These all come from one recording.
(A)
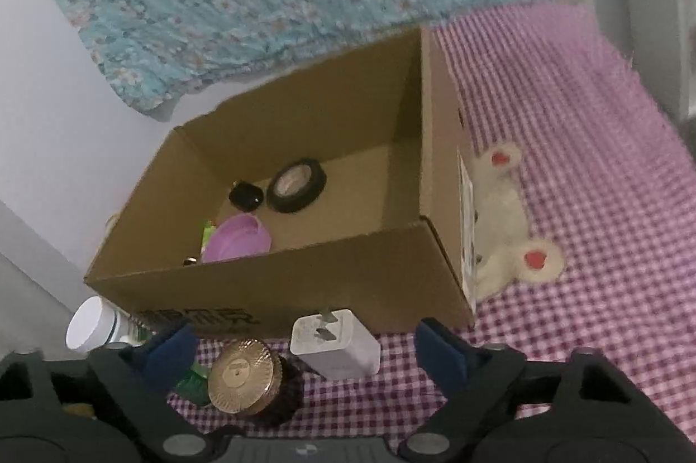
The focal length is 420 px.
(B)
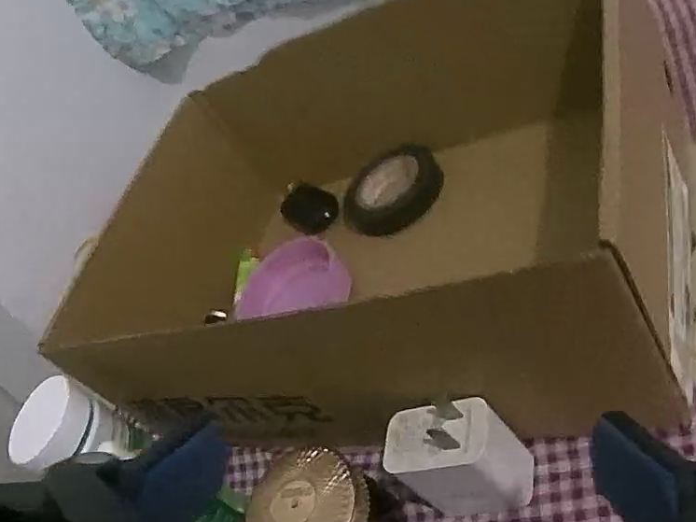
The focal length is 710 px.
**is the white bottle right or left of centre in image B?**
Left

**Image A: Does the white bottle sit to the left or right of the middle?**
Left

